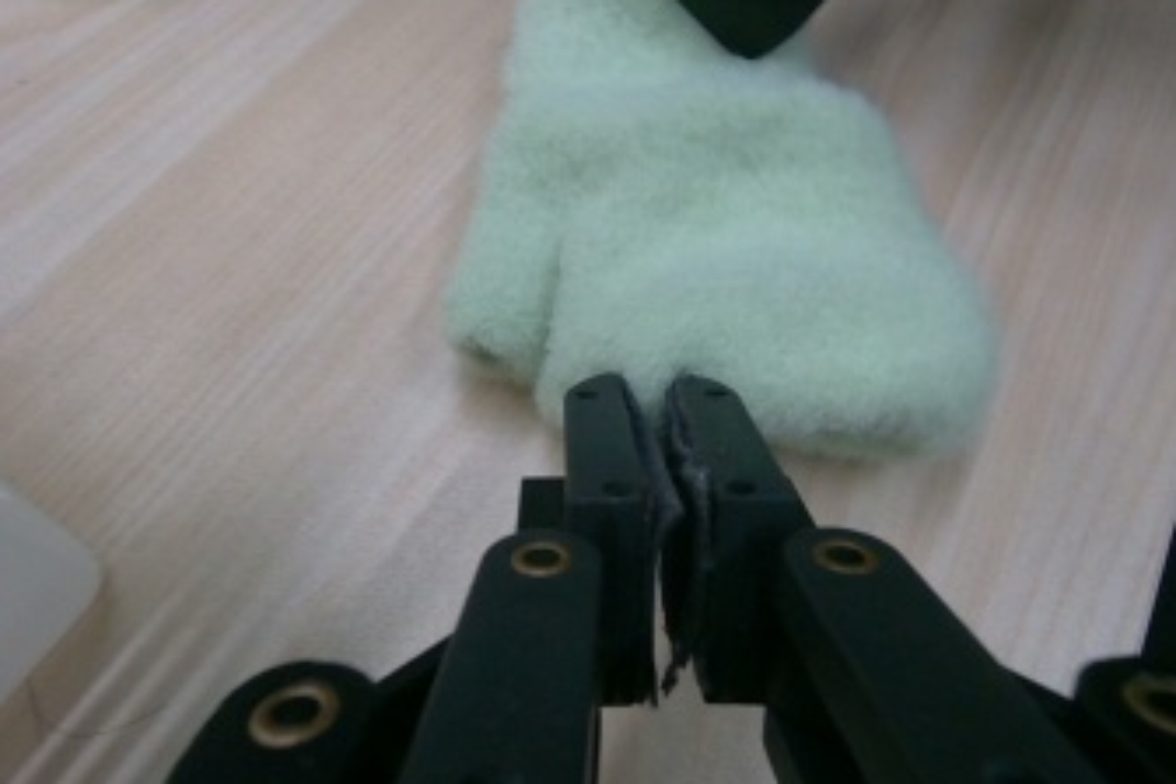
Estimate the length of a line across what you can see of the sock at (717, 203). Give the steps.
Actual size ~ 7.7 cm
Edges: (485, 175), (937, 231)
Size in pixels = sqrt((937 - 485)**2 + (231 - 175)**2) = 455 px
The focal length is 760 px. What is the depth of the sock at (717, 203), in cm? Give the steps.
Distance = focal length * actual size / size in pixels = 760 * 7.7 / 455 = 12.9 cm
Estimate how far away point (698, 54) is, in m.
0.145
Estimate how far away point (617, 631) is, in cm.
7.2
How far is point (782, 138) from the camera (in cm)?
13.2
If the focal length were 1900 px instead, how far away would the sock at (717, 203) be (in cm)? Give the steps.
Distance = focal length * actual size / size in pixels = 1900 * 7.7 / 455 = 32.2 cm
